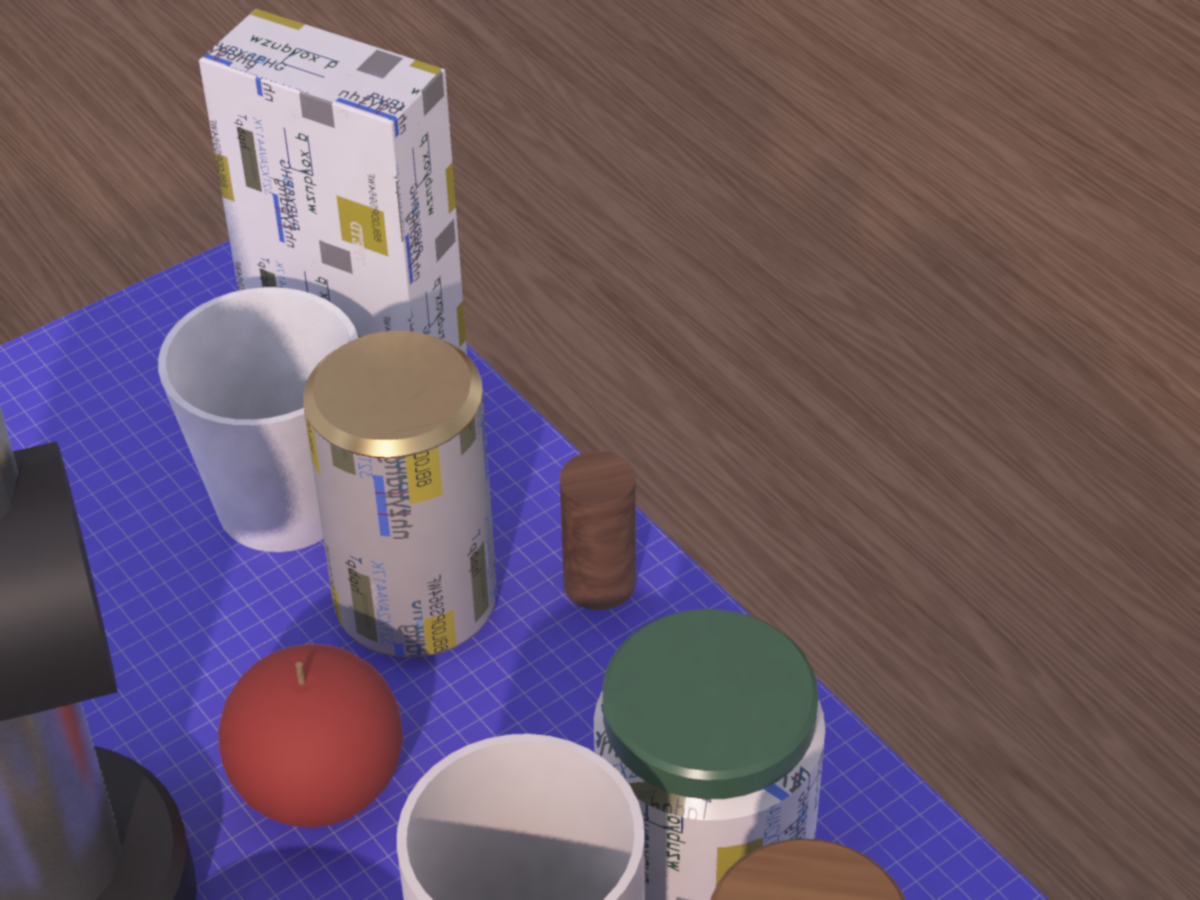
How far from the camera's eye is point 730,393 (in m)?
1.941

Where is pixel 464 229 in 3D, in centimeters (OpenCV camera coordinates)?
(-12.5, -20.3, 209.7)

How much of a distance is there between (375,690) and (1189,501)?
1.165 meters

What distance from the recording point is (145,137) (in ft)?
7.216

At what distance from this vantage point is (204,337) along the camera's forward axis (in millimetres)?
925

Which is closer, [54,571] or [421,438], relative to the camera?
[54,571]

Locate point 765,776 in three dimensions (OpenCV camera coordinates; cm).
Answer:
(5.4, 10.7, 74.5)

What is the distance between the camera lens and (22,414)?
1001 mm

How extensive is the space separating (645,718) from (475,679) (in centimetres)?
15.4

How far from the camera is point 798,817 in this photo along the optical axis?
0.772m

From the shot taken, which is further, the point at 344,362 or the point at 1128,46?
the point at 1128,46

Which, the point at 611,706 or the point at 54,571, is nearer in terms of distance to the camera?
the point at 54,571

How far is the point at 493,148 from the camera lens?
7.152 feet

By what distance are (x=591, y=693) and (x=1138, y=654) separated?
94.5 centimetres

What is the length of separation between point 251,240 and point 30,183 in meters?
1.279

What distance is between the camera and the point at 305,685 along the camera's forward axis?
2.671 feet

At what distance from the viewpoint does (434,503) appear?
0.838 m

